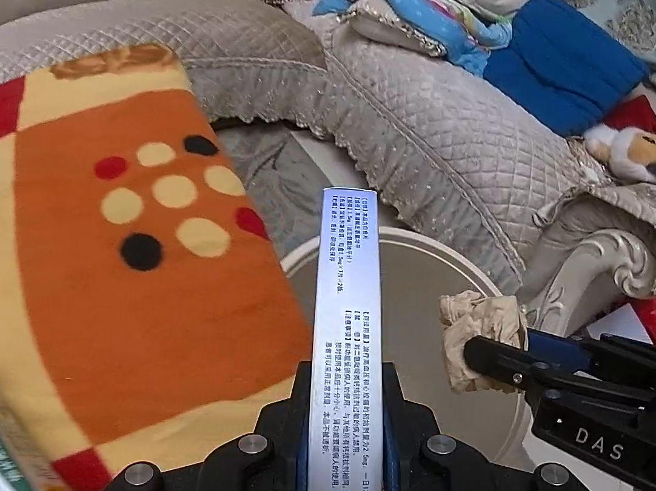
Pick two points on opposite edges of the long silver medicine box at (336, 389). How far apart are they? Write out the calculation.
Actual span ≈ 1.7 cm
Endpoints: (311, 389), (382, 390)
Span in the image = √((382 − 311)² + (390 − 389)²) = 71 px
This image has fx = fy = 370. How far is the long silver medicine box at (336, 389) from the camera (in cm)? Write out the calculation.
Distance = focal length × actual span / span in the image = 370 × 1.7 / 71 = 8.9 cm
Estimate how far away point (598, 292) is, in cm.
62.0
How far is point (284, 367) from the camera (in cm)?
19.3
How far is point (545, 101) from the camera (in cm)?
80.9
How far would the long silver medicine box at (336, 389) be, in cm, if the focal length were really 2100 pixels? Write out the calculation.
Distance = focal length × actual span / span in the image = 2100 × 1.7 / 71 = 50.3 cm
